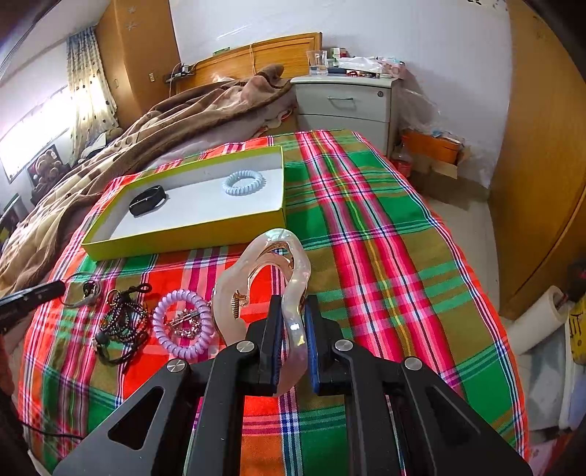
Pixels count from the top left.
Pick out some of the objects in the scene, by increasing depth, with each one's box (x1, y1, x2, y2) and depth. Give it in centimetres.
- purple spiral hair tie: [153, 289, 215, 360]; 14.2 cm
- black fitness band: [129, 185, 167, 217]; 27.1 cm
- light blue spiral hair tie: [222, 170, 263, 196]; 28.4 cm
- clear drinking glass: [306, 51, 327, 75]; 67.6 cm
- gray nightstand: [291, 75, 401, 157]; 69.3 cm
- orange box: [402, 130, 461, 164]; 80.6 cm

